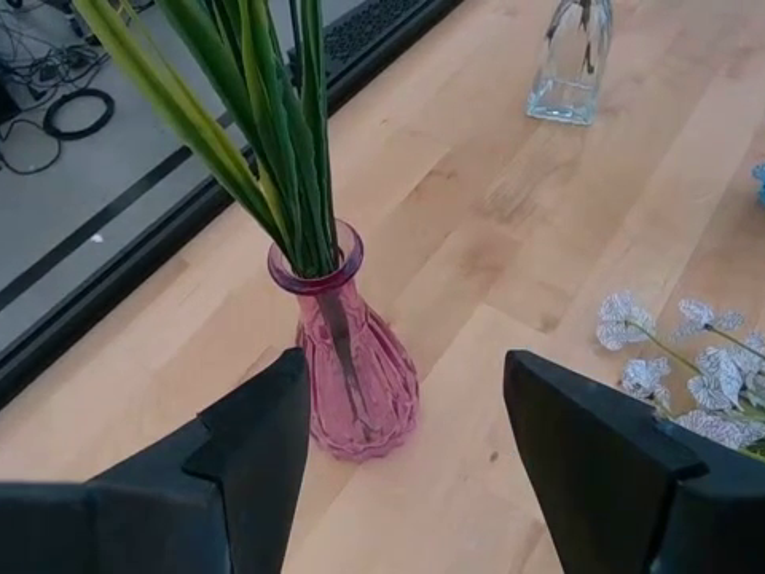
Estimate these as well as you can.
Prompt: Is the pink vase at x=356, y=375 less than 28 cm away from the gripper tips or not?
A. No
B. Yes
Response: B. Yes

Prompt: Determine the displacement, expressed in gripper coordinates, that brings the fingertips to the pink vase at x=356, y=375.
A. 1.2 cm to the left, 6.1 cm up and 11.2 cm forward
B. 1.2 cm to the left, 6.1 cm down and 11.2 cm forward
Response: B. 1.2 cm to the left, 6.1 cm down and 11.2 cm forward

